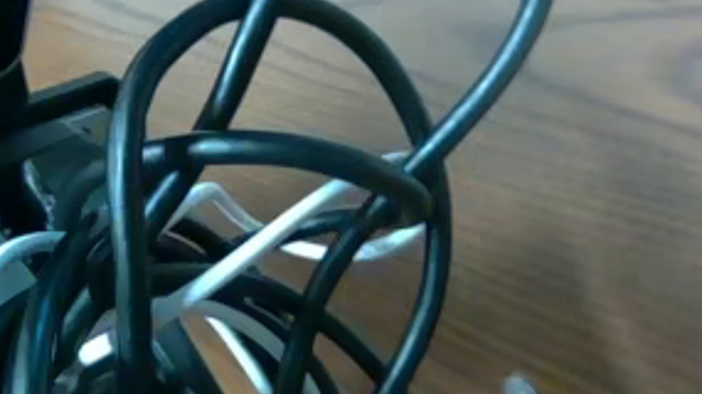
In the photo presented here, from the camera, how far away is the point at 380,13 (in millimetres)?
476

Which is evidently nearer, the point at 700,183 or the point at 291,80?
the point at 700,183

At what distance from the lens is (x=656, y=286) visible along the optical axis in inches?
11.70

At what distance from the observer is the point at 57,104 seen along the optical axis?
0.626 feet

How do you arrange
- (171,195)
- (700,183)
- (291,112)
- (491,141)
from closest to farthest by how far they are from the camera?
(171,195)
(700,183)
(491,141)
(291,112)

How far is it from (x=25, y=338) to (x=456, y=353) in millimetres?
221

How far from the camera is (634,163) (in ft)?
1.11

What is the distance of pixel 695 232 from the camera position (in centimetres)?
30.8

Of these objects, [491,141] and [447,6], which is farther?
[447,6]

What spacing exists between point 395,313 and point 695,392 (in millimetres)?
108

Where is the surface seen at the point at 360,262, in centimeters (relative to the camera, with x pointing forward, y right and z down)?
(34.7, 0.3, 2.8)

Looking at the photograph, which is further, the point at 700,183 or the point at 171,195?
the point at 700,183

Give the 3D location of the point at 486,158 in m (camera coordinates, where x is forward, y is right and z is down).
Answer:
(0.367, 0.058, -0.017)

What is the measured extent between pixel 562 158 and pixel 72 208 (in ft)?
0.81

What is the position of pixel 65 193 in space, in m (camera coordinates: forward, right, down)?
(0.156, -0.058, -0.001)

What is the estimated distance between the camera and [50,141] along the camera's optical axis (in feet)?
0.55

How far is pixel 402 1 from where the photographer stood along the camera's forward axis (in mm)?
478

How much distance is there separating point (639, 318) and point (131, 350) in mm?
228

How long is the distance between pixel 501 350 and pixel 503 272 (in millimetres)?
36

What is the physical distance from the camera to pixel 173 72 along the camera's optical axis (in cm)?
50.6

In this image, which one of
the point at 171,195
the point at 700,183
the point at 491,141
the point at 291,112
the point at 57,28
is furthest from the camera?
the point at 57,28

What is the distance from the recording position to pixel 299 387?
134mm

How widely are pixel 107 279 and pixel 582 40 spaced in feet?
1.10
